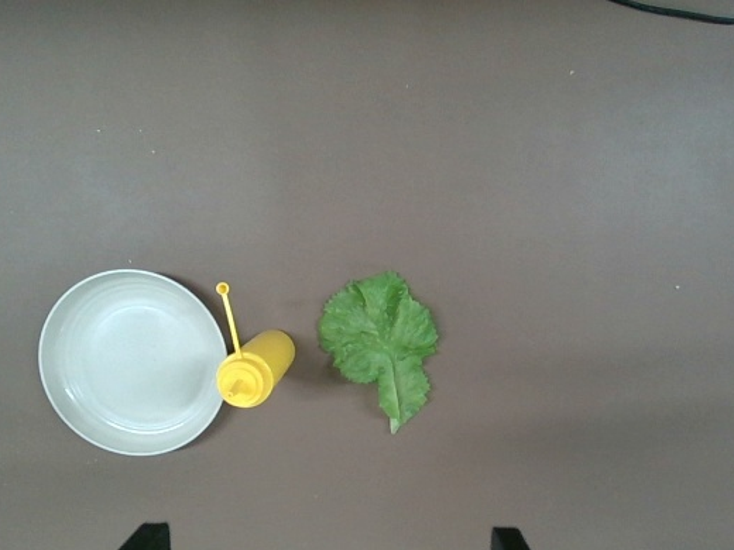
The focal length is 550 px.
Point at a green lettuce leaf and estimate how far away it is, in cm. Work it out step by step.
Position in the image: (376, 332)
Opposite edges: (341, 290), (427, 391)
Span in the image = √((427 - 341)² + (391 - 290)²) = 133 px
Actual span ≈ 14.0 cm
Depth = focal length · actual span / span in the image = 550 · 14.0 / 133 = 57.9 cm
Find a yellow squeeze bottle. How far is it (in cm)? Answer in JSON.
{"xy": [250, 373], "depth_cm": 43.7}
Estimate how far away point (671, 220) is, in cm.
56.5
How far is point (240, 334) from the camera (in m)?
0.584
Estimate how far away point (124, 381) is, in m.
0.586
